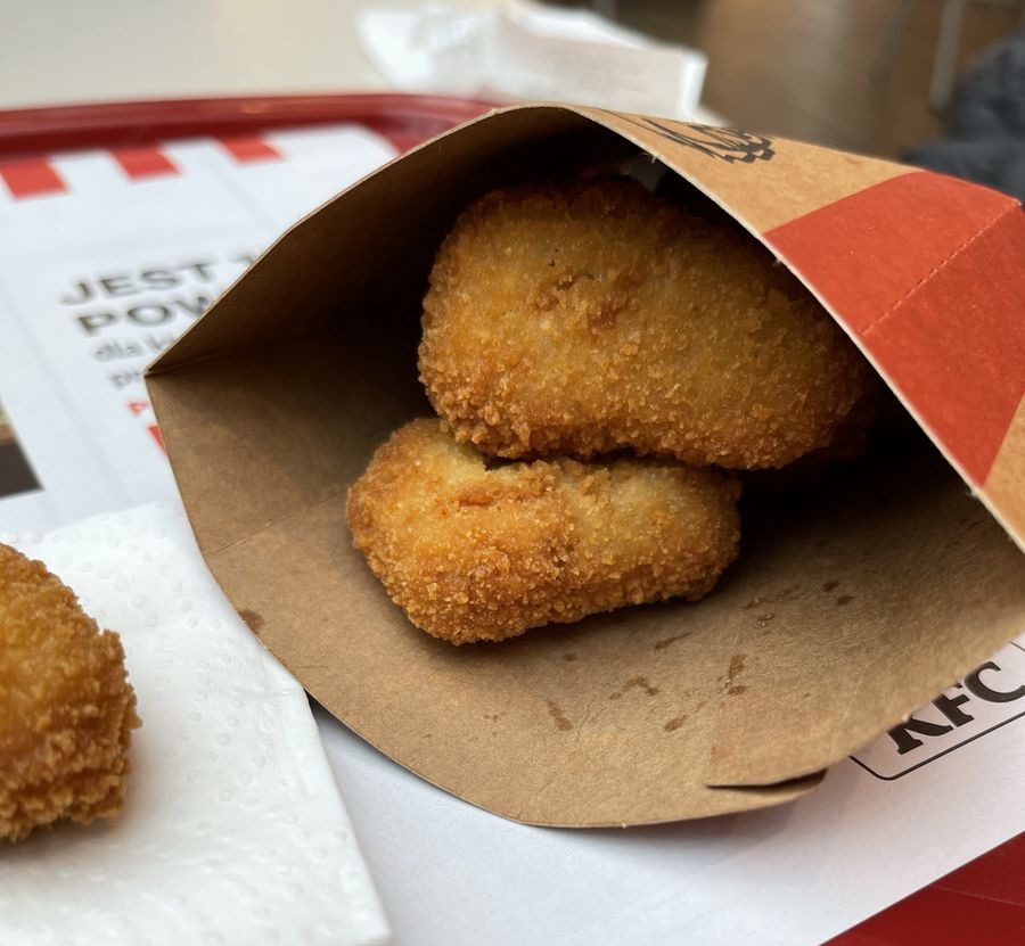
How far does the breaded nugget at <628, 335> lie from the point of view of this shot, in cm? Roughly 19.1 centimeters.
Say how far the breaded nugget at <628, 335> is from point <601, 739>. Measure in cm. Roughly 4.7 centimeters.
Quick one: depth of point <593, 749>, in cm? Roughly 18.4 centimeters.
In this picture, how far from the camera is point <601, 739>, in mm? Roughly 185 millimeters.
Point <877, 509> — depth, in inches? Roughly 8.1 inches.
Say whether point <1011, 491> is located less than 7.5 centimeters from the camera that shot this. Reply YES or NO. NO.
